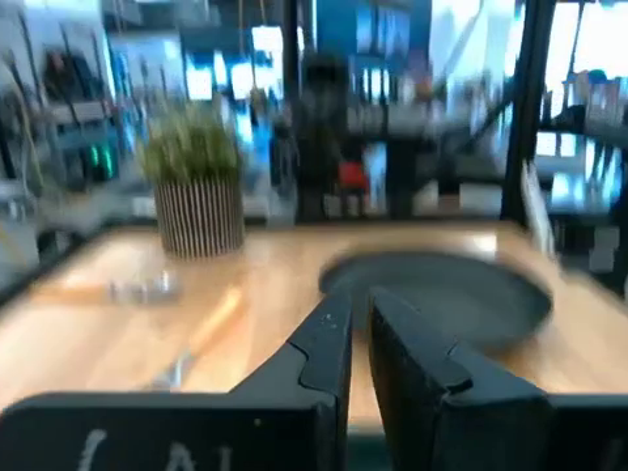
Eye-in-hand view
closest to cam between the point at [79, 244] and the point at [29, 220]?
point at [79, 244]

Distance of the point at [119, 73] from the lens? [feet] Number only.
16.2

The point at [21, 64] — depth? [feet] Number only.
15.7

